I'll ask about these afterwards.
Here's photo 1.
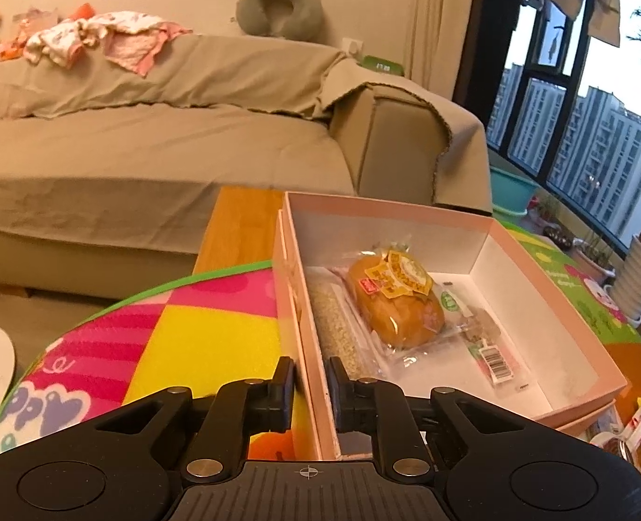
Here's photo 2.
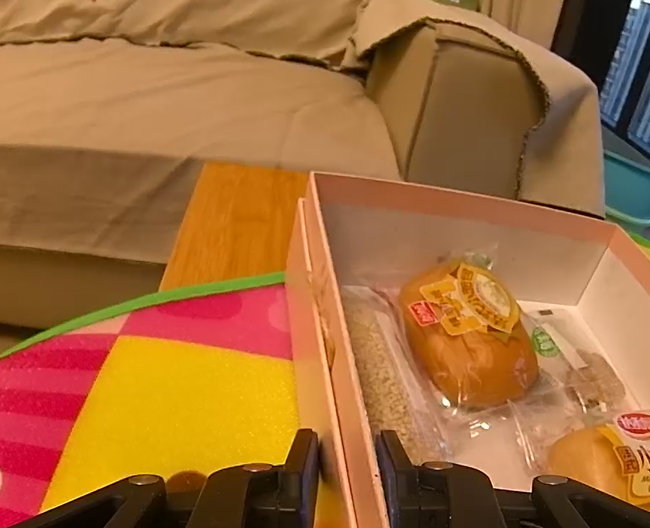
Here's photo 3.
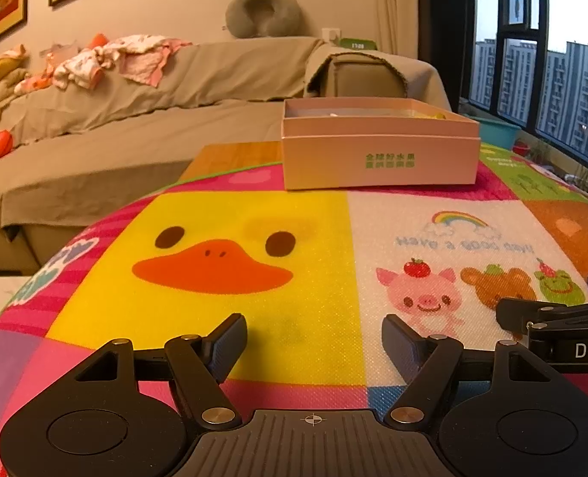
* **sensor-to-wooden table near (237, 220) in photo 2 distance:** 34.4cm
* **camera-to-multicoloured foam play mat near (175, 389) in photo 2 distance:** 20.4cm
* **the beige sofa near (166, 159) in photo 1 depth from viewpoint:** 67.9cm
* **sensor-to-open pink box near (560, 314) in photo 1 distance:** 21.2cm
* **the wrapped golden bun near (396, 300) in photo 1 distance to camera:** 23.9cm
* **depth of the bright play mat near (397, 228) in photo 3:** 22.8cm
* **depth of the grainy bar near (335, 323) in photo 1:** 22.9cm
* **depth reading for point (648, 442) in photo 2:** 16.7cm
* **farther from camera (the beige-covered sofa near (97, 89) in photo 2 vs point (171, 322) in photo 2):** the beige-covered sofa near (97, 89) in photo 2
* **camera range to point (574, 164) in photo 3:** 173.9cm
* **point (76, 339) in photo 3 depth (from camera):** 15.6cm
